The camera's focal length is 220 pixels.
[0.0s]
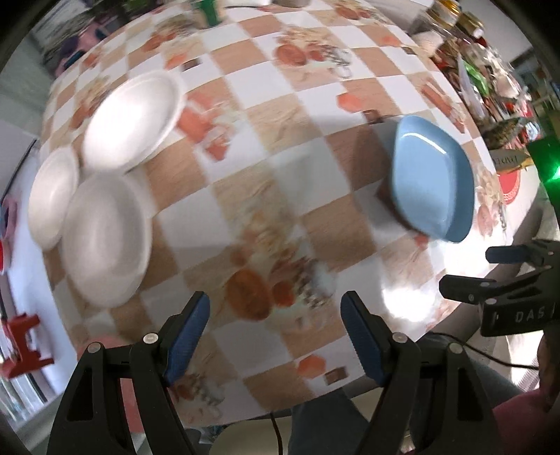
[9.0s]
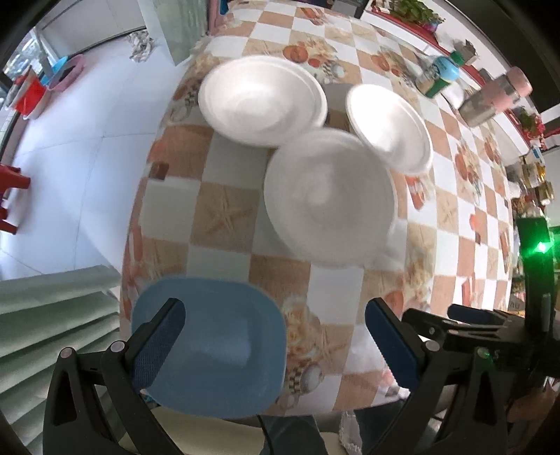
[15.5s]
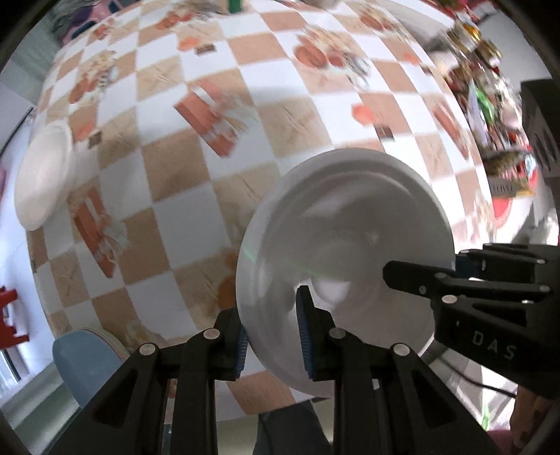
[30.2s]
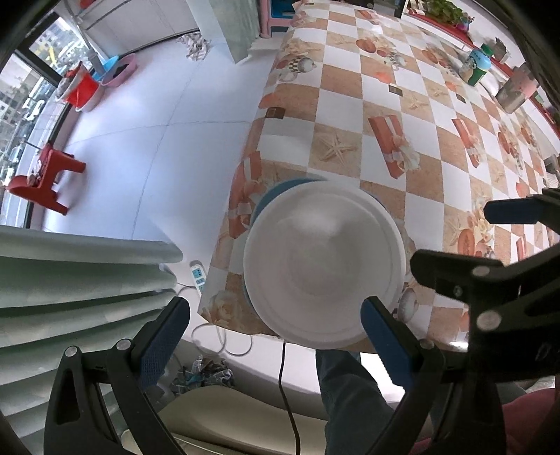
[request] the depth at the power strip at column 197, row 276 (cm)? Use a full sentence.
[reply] The range from the camera to the power strip at column 197, row 276 is 79.2 cm.
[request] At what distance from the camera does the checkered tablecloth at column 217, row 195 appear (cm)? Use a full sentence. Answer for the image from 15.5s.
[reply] The distance from the camera to the checkered tablecloth at column 217, row 195 is 18.9 cm.
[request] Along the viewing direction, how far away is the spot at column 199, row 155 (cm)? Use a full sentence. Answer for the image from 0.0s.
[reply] Measured from the camera, the spot at column 199, row 155 is 20.0 cm away.
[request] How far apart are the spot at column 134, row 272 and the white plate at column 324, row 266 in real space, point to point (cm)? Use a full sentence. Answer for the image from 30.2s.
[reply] The straight-line distance between the spot at column 134, row 272 and the white plate at column 324, row 266 is 59.5 cm.
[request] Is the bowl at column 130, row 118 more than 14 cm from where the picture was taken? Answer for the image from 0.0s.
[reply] Yes
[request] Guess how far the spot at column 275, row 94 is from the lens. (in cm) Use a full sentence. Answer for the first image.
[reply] The photo places the spot at column 275, row 94 at a depth of 20.3 cm.
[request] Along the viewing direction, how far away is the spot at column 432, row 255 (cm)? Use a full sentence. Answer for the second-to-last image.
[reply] The spot at column 432, row 255 is at a depth of 12.9 cm.
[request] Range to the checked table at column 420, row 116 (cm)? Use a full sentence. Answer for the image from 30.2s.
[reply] The camera is separated from the checked table at column 420, row 116 by 21.8 cm.
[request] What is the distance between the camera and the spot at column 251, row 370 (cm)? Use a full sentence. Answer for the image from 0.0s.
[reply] Relative to the camera, the spot at column 251, row 370 sits at a depth of 19.8 cm.
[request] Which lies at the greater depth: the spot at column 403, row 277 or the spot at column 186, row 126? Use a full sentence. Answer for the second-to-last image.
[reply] Of the pair the spot at column 403, row 277 and the spot at column 186, row 126, the one farther out is the spot at column 186, row 126.
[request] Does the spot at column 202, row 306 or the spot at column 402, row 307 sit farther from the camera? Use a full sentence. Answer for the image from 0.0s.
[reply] Between the spot at column 202, row 306 and the spot at column 402, row 307, the one lying at greater depth is the spot at column 402, row 307.
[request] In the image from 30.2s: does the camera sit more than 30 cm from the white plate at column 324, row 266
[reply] No
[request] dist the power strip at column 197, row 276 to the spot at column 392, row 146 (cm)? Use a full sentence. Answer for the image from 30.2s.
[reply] A straight line from the power strip at column 197, row 276 to the spot at column 392, row 146 would be 77.1 cm long.
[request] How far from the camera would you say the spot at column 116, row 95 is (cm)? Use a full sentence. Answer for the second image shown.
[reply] The distance between the lens and the spot at column 116, row 95 is 73.8 cm.
